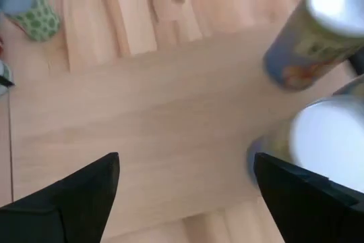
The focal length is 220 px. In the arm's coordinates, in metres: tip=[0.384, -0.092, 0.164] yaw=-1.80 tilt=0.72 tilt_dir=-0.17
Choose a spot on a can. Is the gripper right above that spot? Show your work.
Can: pixel (340, 146)
Spot straight below the gripper: (185, 182)
Offset right in the picture ≈ 0.098 m
Offset up in the picture ≈ 0.014 m
Picture right, in the arm's axes = (cos(yaw), sin(yaw)) = (cos(-1.80), sin(-1.80)) = (-0.227, -0.974)
Picture up, in the arm's axes = (-sin(yaw), cos(yaw)) = (0.974, -0.227)
Move = offset right · picture right + offset up · picture up = 0.098 · (-0.227, -0.974) + 0.014 · (0.974, -0.227) = (-0.009, -0.099) m
New position = tip + move = (0.384, -0.092) + (-0.009, -0.099) = (0.375, -0.191) m
Distance to move = √((-0.009)² + (-0.099)²) = 0.099 m
Lined up (within 0.02 m)? 0.099 ≥ 0.02, so no
